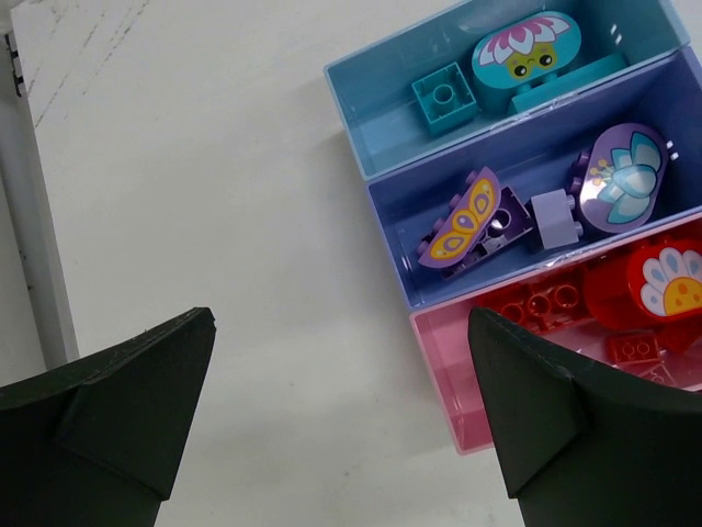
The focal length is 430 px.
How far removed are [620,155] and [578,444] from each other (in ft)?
0.706

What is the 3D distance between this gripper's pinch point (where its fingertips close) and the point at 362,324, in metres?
0.152

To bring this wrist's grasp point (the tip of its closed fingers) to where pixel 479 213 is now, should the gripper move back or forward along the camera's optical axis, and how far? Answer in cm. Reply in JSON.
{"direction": "forward", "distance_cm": 8.0}

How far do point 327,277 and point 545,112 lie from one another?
0.562 ft

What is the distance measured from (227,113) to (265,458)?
0.868 feet

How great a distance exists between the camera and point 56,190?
1.233ft

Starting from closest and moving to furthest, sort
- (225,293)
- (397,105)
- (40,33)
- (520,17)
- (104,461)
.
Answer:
(104,461)
(520,17)
(397,105)
(225,293)
(40,33)

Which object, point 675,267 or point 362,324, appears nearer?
point 675,267

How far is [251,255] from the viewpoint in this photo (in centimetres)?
32.5

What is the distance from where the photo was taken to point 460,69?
280mm

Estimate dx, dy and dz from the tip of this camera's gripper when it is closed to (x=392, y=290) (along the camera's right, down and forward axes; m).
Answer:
(0.032, -0.002, 0.147)

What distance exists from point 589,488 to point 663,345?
22.1 cm

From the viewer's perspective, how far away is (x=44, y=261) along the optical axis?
1.485ft

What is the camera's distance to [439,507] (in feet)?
0.909

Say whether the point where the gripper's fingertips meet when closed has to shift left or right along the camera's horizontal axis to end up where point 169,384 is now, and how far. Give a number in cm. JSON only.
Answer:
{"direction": "left", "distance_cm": 4.5}

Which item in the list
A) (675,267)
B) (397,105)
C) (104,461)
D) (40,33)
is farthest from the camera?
(40,33)

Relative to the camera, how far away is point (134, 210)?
35.4cm

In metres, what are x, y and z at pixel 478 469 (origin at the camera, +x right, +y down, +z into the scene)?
(0.080, 0.128, 0.273)

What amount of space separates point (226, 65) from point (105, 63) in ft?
0.397

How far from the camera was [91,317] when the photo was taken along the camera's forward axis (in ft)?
1.166

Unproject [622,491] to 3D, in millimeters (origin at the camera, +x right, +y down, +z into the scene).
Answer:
(42, 34, 66)

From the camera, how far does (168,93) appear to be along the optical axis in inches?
14.00

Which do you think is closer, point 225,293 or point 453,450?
point 453,450

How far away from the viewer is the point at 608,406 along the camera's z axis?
0.068m

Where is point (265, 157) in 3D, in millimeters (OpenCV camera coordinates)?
(-68, -86, 329)

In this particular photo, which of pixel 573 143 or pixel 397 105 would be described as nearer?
pixel 573 143

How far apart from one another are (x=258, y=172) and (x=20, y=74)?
0.297 m
